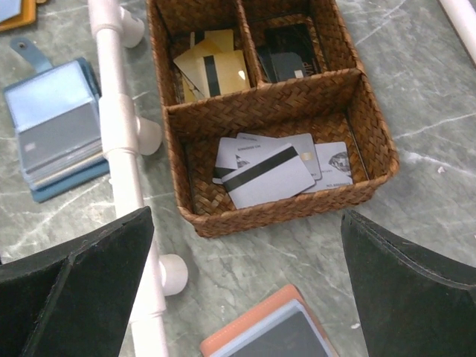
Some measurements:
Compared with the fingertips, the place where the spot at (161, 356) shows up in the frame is lower.
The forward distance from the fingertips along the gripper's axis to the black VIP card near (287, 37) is 31.1 cm.
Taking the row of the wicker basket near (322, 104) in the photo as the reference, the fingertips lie below it.
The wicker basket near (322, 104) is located 23.2 cm from the end effector's fingertips.
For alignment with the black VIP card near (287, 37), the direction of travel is right.
